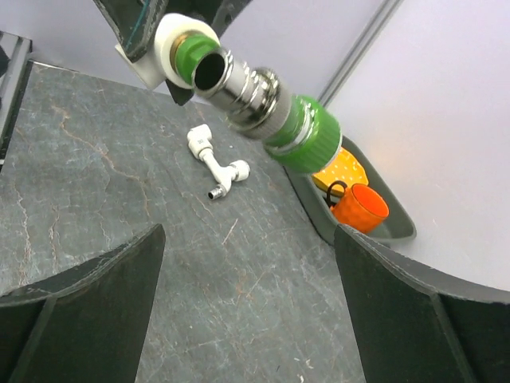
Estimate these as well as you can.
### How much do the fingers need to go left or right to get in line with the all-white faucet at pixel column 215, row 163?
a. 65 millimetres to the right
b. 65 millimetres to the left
b

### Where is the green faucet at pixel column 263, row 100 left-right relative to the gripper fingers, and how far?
5 millimetres to the right

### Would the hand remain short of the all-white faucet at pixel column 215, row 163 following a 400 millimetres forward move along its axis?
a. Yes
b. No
b

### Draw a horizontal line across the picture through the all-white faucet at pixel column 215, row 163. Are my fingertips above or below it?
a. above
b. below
b

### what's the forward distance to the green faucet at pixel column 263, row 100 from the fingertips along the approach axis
6 millimetres

